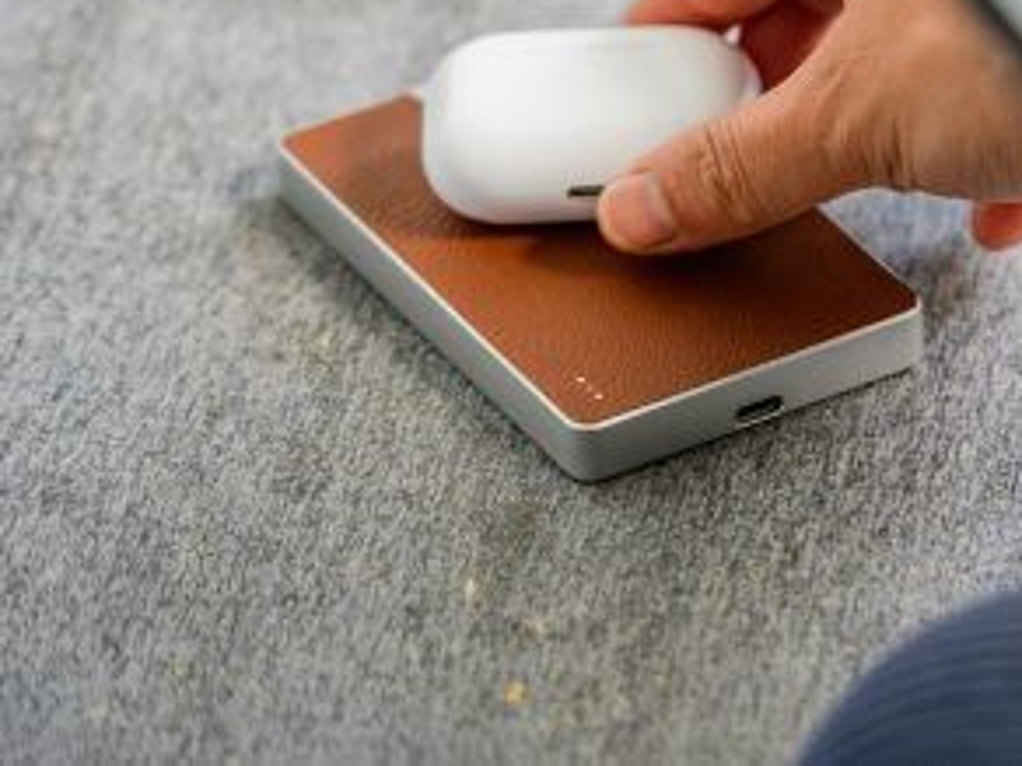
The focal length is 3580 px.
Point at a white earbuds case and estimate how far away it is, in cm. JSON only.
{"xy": [565, 113], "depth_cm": 61.2}
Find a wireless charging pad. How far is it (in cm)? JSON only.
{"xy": [603, 309], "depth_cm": 60.8}
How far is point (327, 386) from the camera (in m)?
0.618
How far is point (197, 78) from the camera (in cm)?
69.8
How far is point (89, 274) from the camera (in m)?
0.644
